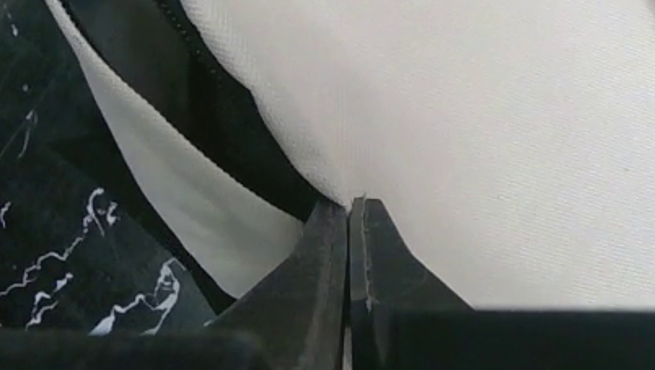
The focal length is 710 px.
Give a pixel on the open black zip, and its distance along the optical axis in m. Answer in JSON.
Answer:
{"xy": [142, 18], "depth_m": 0.149}

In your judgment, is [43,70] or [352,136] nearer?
[352,136]

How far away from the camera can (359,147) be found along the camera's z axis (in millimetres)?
210

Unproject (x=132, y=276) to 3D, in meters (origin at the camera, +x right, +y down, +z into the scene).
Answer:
(-0.071, 0.033, 0.265)

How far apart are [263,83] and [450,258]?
9.9 cm

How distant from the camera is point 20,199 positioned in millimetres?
264

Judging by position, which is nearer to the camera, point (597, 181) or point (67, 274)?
point (597, 181)

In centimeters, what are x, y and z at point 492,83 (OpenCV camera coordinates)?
(5.1, -3.1, 21.6)

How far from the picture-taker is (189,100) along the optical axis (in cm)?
15.5

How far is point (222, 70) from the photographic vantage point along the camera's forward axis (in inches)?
5.89

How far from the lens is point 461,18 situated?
0.211m

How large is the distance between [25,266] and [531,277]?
181 millimetres

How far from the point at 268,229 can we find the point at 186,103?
33 mm

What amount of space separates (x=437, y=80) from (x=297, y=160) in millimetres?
77

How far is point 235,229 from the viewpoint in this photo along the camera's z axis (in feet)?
0.528

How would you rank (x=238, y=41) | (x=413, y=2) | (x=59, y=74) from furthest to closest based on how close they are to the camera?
(x=59, y=74), (x=413, y=2), (x=238, y=41)

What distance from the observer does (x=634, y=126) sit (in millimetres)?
220

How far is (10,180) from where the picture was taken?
10.35 inches
